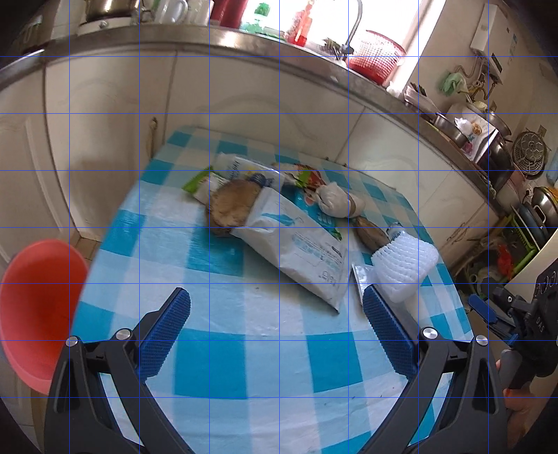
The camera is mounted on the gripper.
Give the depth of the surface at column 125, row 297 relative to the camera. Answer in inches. 5.5
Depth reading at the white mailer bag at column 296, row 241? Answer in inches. 9.1
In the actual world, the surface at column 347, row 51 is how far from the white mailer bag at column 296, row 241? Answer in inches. 29.9
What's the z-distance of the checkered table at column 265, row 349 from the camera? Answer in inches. 6.1
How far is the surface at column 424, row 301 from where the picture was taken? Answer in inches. 10.4
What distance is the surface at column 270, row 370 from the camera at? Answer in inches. 5.7
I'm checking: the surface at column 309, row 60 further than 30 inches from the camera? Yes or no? no
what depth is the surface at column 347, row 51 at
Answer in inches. 21.3
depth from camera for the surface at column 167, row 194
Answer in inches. 9.3
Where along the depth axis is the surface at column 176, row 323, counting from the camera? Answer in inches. 3.6
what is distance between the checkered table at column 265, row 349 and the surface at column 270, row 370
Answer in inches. 0.7
